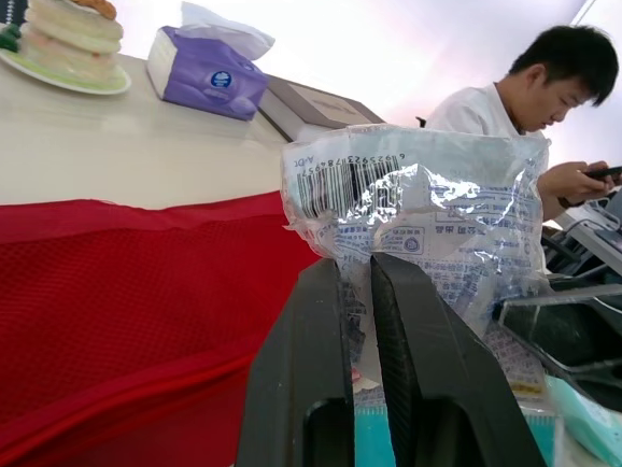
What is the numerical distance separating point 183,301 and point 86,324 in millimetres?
52

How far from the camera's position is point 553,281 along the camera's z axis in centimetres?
12.3

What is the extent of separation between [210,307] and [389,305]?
7.16 inches

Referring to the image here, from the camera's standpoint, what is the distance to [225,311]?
0.811ft

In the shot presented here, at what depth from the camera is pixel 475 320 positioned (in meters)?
0.109

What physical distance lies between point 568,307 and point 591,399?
25mm

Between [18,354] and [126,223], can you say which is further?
[126,223]

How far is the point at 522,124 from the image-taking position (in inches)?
40.52

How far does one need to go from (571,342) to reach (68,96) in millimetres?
458

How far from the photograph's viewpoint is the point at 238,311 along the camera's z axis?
25.2 centimetres

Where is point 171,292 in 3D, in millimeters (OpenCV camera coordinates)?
(-78, 33, 239)

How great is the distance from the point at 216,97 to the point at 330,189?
1.582 ft

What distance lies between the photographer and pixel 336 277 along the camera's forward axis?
0.305 ft

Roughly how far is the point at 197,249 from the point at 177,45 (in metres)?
0.317

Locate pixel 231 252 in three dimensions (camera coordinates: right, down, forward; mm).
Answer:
(-55, 13, 294)

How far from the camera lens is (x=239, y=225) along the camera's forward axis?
0.327 metres

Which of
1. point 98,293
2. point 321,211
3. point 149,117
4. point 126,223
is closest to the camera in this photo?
point 321,211

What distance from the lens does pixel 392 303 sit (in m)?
0.078

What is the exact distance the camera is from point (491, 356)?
0.210 ft

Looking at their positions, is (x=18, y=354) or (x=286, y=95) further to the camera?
(x=286, y=95)

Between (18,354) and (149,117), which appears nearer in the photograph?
(18,354)

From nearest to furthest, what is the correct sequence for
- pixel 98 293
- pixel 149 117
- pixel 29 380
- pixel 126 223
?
pixel 29 380 → pixel 98 293 → pixel 126 223 → pixel 149 117

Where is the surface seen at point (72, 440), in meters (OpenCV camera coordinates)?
(-0.088, 0.076, 0.156)
